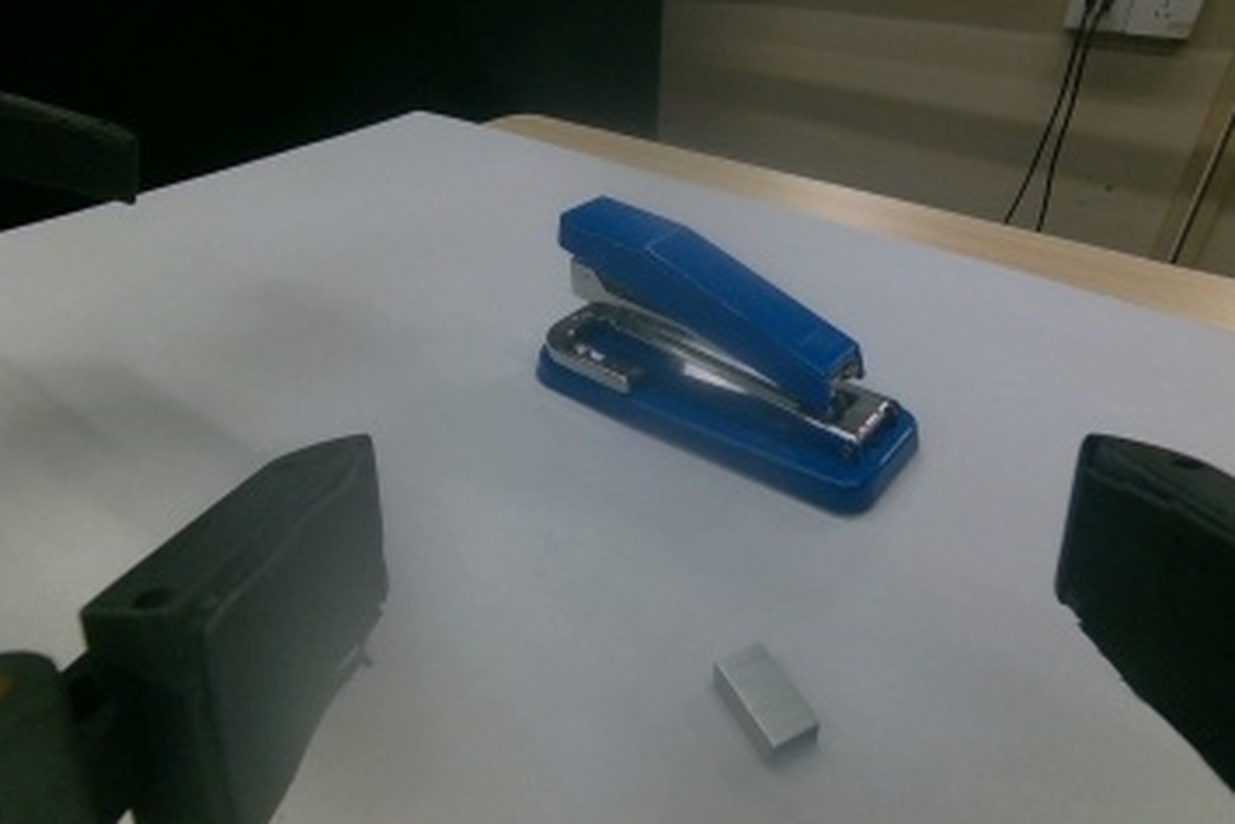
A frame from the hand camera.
Operator: Give me the width of the staples, please.
Robot: Just about 0.015 metres.
Operator: For a two-finger grasp, how wide is the stapler?
Robot: 0.057 metres wide.
Operator: If you measured the stapler with a tape, what would you get along its longest side?
Robot: That's around 0.130 metres.
